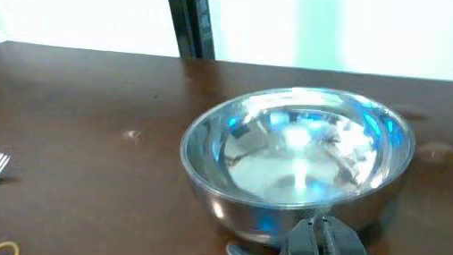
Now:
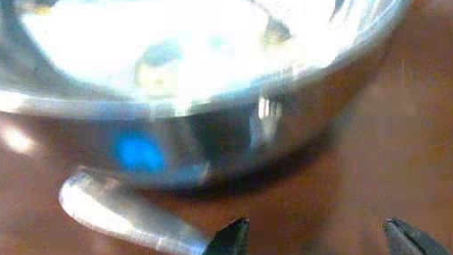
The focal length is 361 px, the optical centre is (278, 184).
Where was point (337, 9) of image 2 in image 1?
[371, 177]
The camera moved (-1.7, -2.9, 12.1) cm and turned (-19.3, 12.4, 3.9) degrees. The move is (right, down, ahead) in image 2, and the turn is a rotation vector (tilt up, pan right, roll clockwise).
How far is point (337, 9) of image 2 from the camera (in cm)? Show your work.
In image 1: (371, 177)
Lens distortion: small
With the camera's turn undone = (371, 177) rotated by (19.3, -12.4, -3.9) degrees = (289, 48)
Disparity in x = 289 - 337 = -48 px
Pixels from centre = 289 - 278 = 11 px
Depth = (focal length * move right - pixels from centre * move ahead) / disparity = (361 * (-1.7) - 11 * 12.1) / (-48) = (-613.7 - 133.1) / (-48) = -746.8 / (-48) = 15.6 cm
